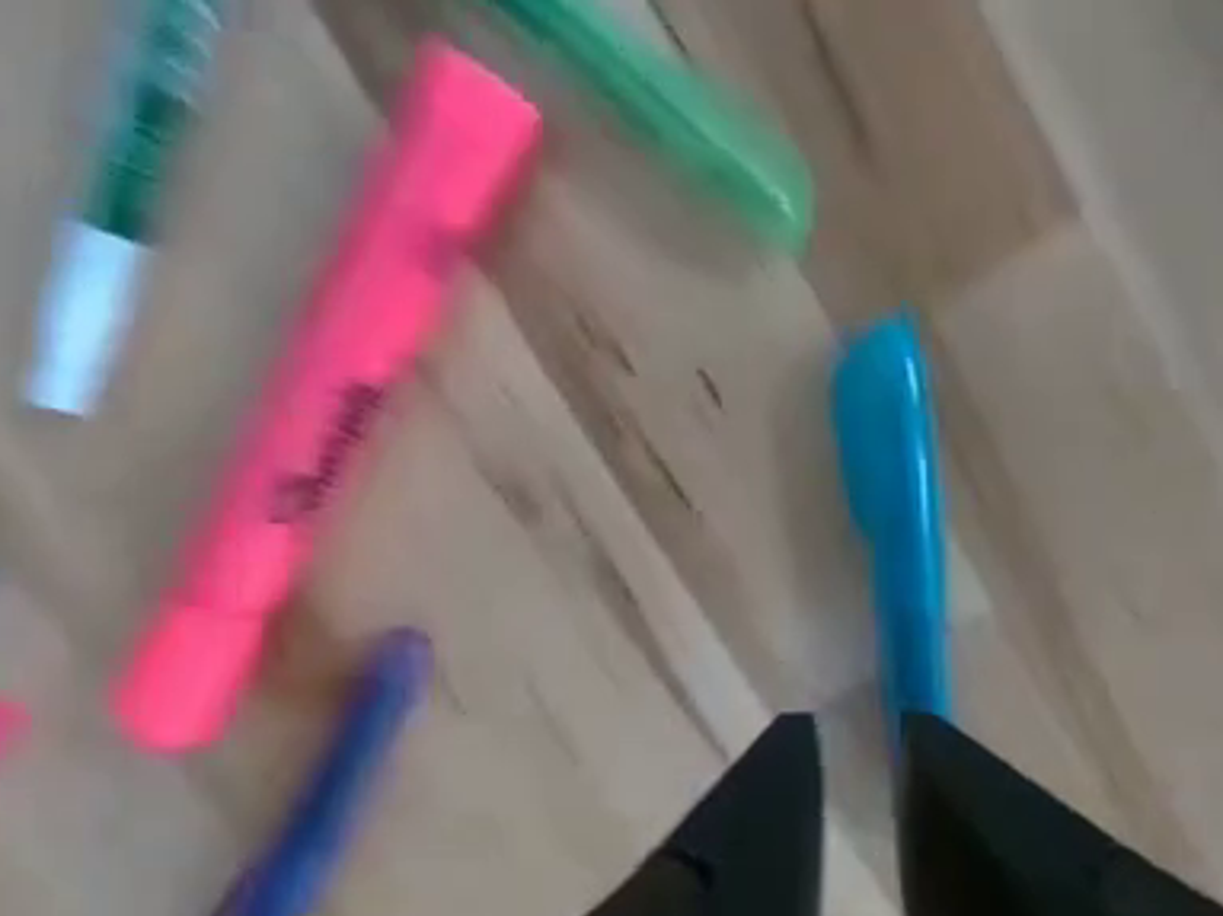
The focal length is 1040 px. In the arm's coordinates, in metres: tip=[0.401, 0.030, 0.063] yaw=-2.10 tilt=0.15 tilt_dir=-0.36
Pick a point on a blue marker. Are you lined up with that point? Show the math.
Blue marker: at (886, 432)
Where the gripper would land: (840, 594)
Error right in the picture ≈ 0.007 m
Error up in the picture ≈ 0.028 m
Picture right, in the arm's axes = (cos(yaw), sin(yaw)) = (cos(-2.10), sin(-2.10)) = (-0.505, -0.863)
Picture up, in the arm's axes = (-sin(yaw), cos(yaw)) = (0.863, -0.505)
Move = error right × picture right + error up × picture up = 0.007 × (-0.505, -0.863) + 0.028 × (0.863, -0.505) = (0.021, -0.020) m
New position = tip + move = (0.401, 0.030) + (0.021, -0.020) = (0.422, 0.010) m
Distance to move = √(0.021² + (-0.020)²) = 0.029 m
Lined up (within 0.02 m)? 0.029 ≥ 0.02, so no
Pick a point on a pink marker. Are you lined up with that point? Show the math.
Pink marker: at (467, 126)
Where the gripper would land: (840, 594)
Error right in the picture ≈ -0.056 m
Error up in the picture ≈ 0.074 m
Picture right, in the arm's axes = (cos(yaw), sin(yaw)) = (cos(-2.10), sin(-2.10)) = (-0.505, -0.863)
Picture up, in the arm's axes = (-sin(yaw), cos(yaw)) = (0.863, -0.505)
Move = error right × picture right + error up × picture up = -0.056 × (-0.505, -0.863) + 0.074 × (0.863, -0.505) = (0.092, 0.011) m
New position = tip + move = (0.401, 0.030) + (0.092, 0.011) = (0.493, 0.041) m
Distance to move = √(0.092² + 0.011²) = 0.093 m
Lined up (within 0.02 m)? 0.093 ≥ 0.02, so no
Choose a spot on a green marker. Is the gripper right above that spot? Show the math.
Green marker: at (103, 234)
Where the gripper would land: (840, 594)
Error right in the picture ≈ -0.115 m
Error up in the picture ≈ 0.059 m
Picture right, in the arm's axes = (cos(yaw), sin(yaw)) = (cos(-2.10), sin(-2.10)) = (-0.505, -0.863)
Picture up, in the arm's axes = (-sin(yaw), cos(yaw)) = (0.863, -0.505)
Move = error right × picture right + error up × picture up = -0.115 × (-0.505, -0.863) + 0.059 × (0.863, -0.505) = (0.109, 0.069) m
New position = tip + move = (0.401, 0.030) + (0.109, 0.069) = (0.510, 0.099) m
Distance to move = √(0.109² + 0.069²) = 0.129 m
Lined up (within 0.02 m)? 0.129 ≥ 0.02, so no
